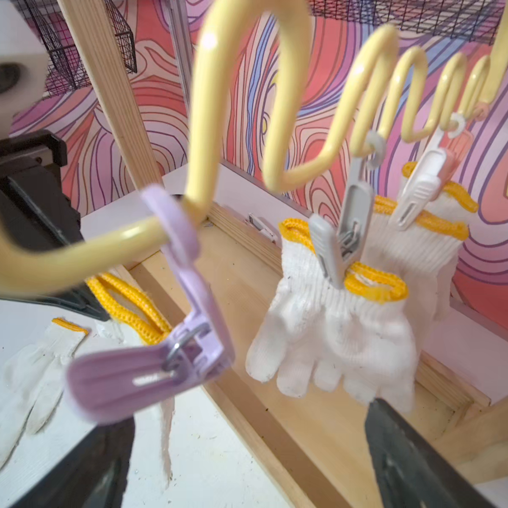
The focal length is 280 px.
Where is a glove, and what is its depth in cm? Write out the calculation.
Pixel: (331, 334)
Edges: (272, 302), (412, 337)
Size in pixels = sqrt((412 - 272)**2 + (337 - 302)**2) = 144 px
Real size ~ 10.7 cm
Distance = focal length * real size / size in pixels = 280 * 10.7 / 144 = 20.8 cm
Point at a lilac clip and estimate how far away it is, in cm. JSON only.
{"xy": [108, 404], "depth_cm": 6.6}
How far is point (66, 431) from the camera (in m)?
0.394
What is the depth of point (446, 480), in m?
0.061
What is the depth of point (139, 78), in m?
0.703
